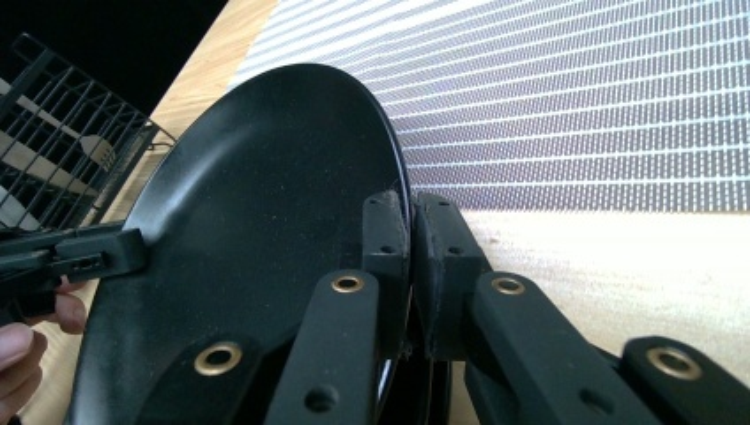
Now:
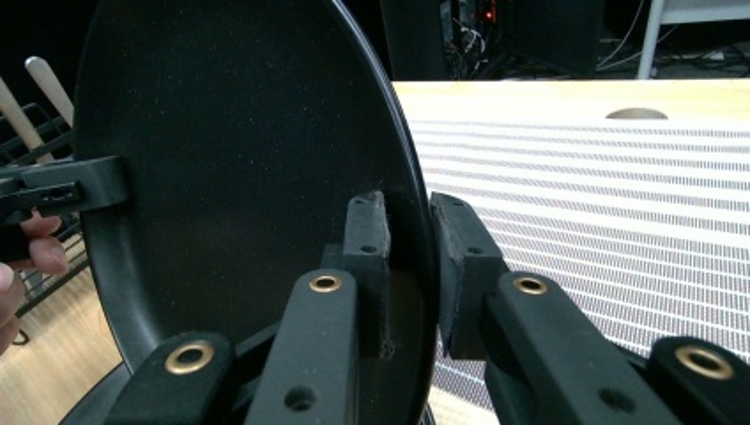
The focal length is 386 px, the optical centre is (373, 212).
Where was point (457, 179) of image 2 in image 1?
[420, 0]
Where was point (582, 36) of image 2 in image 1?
out of view
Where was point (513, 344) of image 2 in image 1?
on the gripper
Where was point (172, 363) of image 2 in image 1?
on the gripper
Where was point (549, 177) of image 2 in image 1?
out of view
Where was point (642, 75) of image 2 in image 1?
out of view
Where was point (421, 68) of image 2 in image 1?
out of view
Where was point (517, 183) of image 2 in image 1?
out of view
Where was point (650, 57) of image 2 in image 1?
out of view
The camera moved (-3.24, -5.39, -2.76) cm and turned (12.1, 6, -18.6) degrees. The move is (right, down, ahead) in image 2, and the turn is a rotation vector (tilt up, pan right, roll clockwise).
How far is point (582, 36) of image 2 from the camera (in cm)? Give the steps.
Match in image 1: out of view, so can't triangulate
Depth: about 140.7 cm
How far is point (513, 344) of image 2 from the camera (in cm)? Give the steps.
Match in image 1: it moves with the camera, so can't triangulate
Depth: about 6.3 cm
